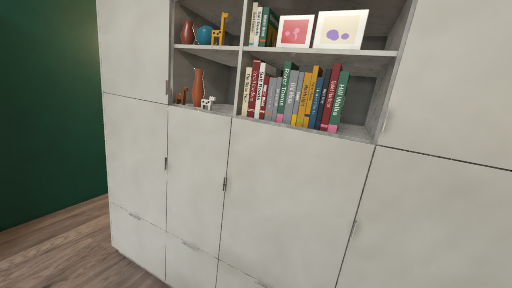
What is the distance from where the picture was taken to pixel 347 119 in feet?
4.179

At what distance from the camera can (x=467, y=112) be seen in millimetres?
600

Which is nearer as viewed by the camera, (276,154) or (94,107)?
(276,154)

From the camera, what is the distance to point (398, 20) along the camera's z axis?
0.838m

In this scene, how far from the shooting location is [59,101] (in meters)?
1.943

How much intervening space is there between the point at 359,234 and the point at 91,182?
283.2 centimetres

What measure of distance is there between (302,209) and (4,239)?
8.387 ft

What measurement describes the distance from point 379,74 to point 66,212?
10.109 feet

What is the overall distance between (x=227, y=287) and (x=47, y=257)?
1.566 meters

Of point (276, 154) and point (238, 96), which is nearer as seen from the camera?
point (276, 154)

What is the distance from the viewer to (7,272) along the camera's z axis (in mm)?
1444

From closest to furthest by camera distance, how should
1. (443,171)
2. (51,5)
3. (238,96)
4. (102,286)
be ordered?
(443,171), (238,96), (102,286), (51,5)

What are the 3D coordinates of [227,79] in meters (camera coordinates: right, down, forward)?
(-0.223, -0.504, 1.557)

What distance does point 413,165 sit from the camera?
0.680m

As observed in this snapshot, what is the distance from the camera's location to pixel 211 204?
110.5cm

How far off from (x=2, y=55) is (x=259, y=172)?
2.278 metres

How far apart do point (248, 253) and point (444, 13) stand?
122.3 centimetres

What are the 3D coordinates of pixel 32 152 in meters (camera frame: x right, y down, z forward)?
(-2.075, 0.079, 1.849)

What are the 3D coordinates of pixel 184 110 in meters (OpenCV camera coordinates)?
(-0.384, -0.180, 1.070)

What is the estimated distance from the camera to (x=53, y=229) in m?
1.878

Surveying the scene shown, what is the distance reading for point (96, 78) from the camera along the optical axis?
2.177m

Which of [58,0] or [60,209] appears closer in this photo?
[58,0]

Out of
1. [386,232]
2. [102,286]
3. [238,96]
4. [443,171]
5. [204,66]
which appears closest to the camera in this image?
[443,171]
